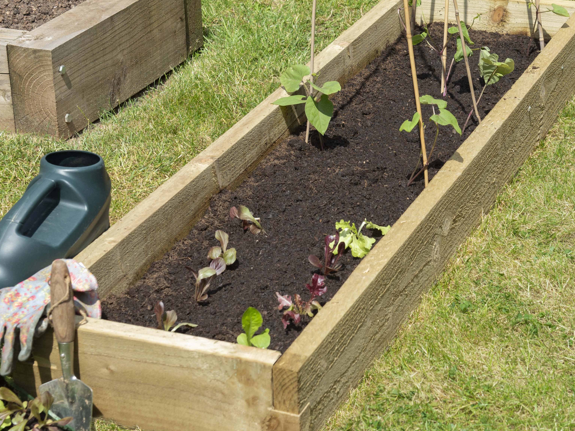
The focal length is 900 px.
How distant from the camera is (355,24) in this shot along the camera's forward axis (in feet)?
13.3

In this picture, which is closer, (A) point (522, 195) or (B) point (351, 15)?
(A) point (522, 195)

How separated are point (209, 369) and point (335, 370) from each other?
1.14 feet

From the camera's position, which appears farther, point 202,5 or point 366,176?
point 202,5

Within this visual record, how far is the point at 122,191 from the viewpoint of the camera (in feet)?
11.3

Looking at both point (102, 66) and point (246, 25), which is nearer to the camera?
point (102, 66)

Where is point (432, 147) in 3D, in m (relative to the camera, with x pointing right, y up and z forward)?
(0.53, 0.25, 3.27)

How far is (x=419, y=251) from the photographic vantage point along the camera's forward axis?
9.01 ft

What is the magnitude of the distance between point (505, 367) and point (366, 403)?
16.9 inches

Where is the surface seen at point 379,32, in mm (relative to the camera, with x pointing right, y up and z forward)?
(426, 850, 4156)

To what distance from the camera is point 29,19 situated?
3871 millimetres

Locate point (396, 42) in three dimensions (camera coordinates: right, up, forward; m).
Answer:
(0.52, 0.84, 4.32)

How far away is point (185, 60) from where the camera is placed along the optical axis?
4.36 meters

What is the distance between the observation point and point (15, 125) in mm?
3671

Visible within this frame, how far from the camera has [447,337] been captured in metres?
2.69

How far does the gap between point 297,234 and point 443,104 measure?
667 millimetres

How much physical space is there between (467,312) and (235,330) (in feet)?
2.45

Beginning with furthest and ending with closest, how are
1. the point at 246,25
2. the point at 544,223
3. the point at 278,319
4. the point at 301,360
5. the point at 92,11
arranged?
the point at 246,25 → the point at 92,11 → the point at 544,223 → the point at 278,319 → the point at 301,360

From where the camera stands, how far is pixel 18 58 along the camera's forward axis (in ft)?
11.5

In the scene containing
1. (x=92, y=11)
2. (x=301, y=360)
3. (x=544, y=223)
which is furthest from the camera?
(x=92, y=11)

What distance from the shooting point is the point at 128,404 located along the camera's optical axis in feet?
7.74

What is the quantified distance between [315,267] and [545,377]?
764mm

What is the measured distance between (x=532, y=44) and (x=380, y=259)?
208 centimetres
